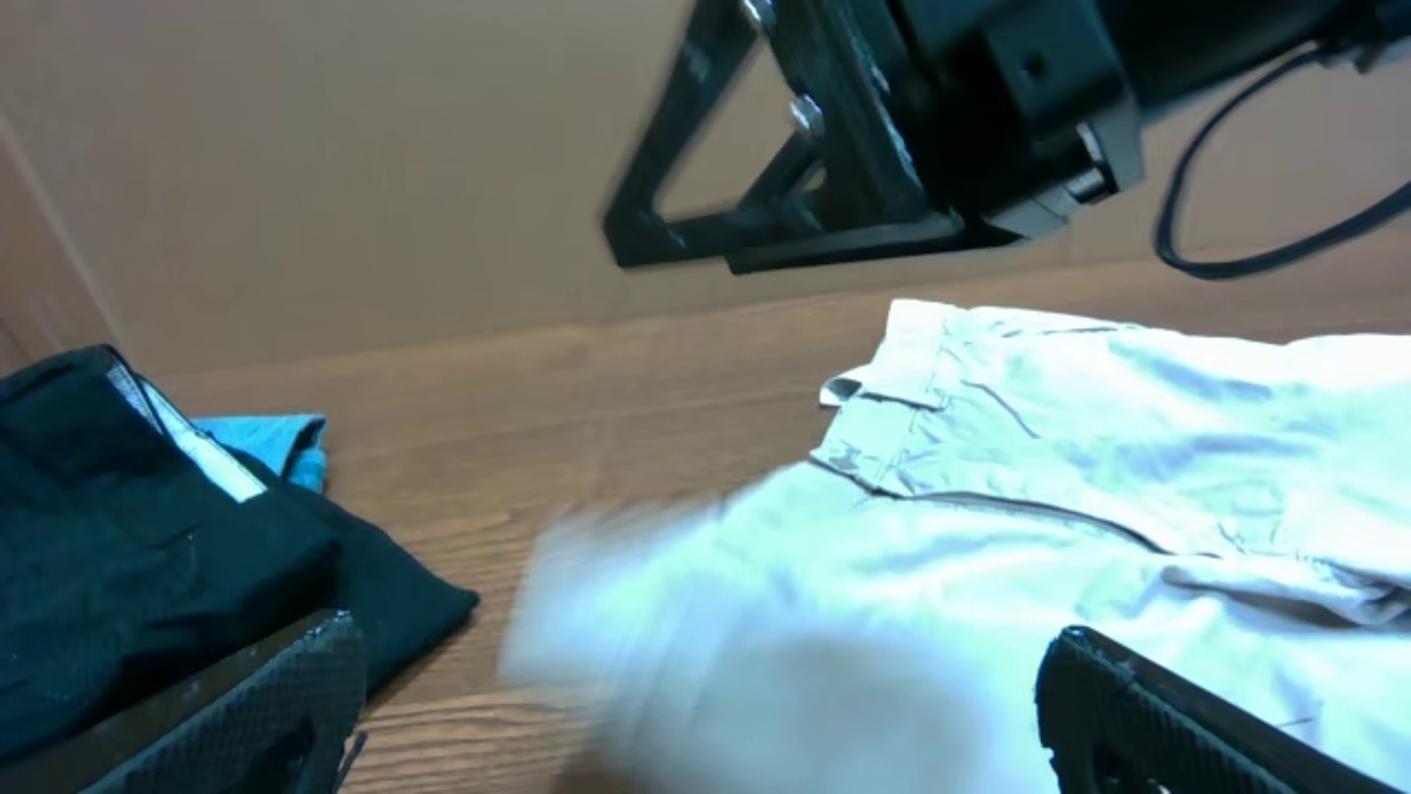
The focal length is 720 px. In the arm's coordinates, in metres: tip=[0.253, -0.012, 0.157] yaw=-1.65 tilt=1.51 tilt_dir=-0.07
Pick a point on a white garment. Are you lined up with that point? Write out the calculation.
White garment: pixel (1118, 477)
Where the gripper would land if lowered straight down: below the picture
Error right in the picture: about 0.188 m
Error up in the picture: about 0.217 m
Picture right, in the arm's axes = (cos(yaw), sin(yaw)) = (cos(-1.65), sin(-1.65)) = (-0.079, -0.997)
Picture up, in the arm's axes = (-sin(yaw), cos(yaw)) = (0.997, -0.079)
Move = error right * picture right + error up * picture up = 0.188 * (-0.079, -0.997) + 0.217 * (0.997, -0.079) = (0.201, -0.205) m
New position = tip + move = (0.253, -0.012) + (0.201, -0.205) = (0.454, -0.217) m
Distance to move = sqrt(0.201^2 + (-0.205)^2) = 0.287 m
Lined up (within 0.02 m)? 0.287 >= 0.02, so no
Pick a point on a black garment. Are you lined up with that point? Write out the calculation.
Black garment: pixel (159, 572)
Where the gripper would land if lowered straight down: below the picture
Error right in the picture: about -0.215 m
Error up in the picture: about 0.134 m
Picture right, in the arm's axes = (cos(yaw), sin(yaw)) = (cos(-1.65), sin(-1.65)) = (-0.079, -0.997)
Picture up, in the arm's axes = (-sin(yaw), cos(yaw)) = (0.997, -0.079)
Move = error right * picture right + error up * picture up = -0.215 * (-0.079, -0.997) + 0.134 * (0.997, -0.079) = (0.151, 0.204) m
New position = tip + move = (0.253, -0.012) + (0.151, 0.204) = (0.404, 0.192) m
Distance to move = sqrt(0.151^2 + 0.204^2) = 0.254 m
Lined up (within 0.02 m)? 0.254 >= 0.02, so no
